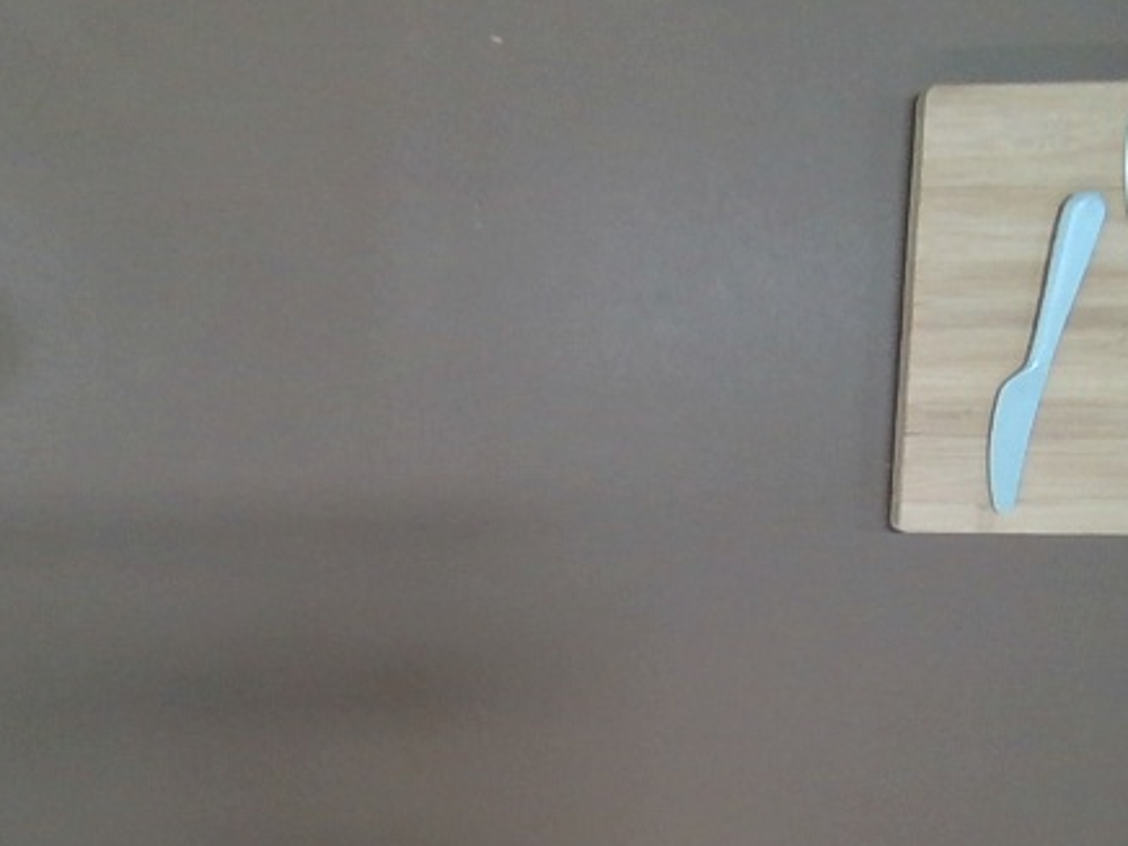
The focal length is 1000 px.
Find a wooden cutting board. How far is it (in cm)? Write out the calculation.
Position in the image: (1121, 461)
Endpoints: (1115, 84), (1115, 531)
Size in the image = 531 - 84 = 447 px
Real size ~ 23.9 cm
Depth = focal length * real size / size in the image = 1000 * 23.9 / 447 = 53.5 cm
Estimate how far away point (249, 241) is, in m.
0.573
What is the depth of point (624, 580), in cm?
59.7
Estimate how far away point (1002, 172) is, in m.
0.533
